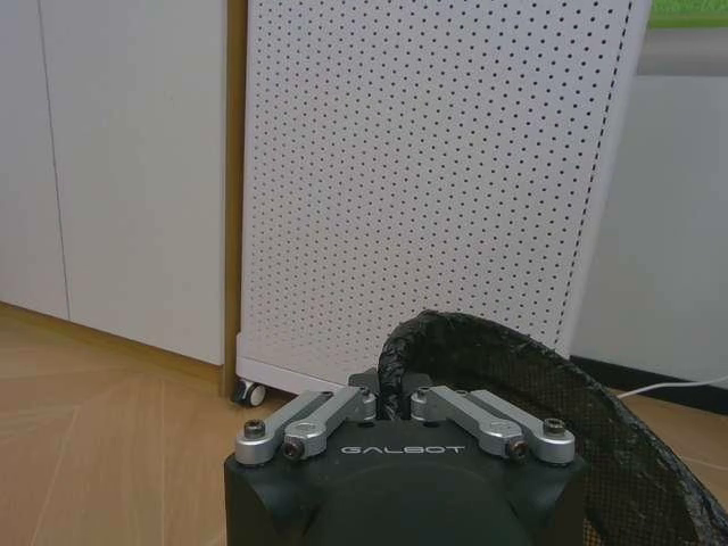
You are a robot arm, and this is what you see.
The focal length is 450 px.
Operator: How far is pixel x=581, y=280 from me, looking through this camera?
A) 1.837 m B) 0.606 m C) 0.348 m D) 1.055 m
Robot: B
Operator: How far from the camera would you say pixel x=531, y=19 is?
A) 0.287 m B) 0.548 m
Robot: B
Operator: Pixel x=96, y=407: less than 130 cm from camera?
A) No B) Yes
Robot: B
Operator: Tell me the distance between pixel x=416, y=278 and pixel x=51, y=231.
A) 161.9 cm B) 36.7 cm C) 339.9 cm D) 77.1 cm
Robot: D
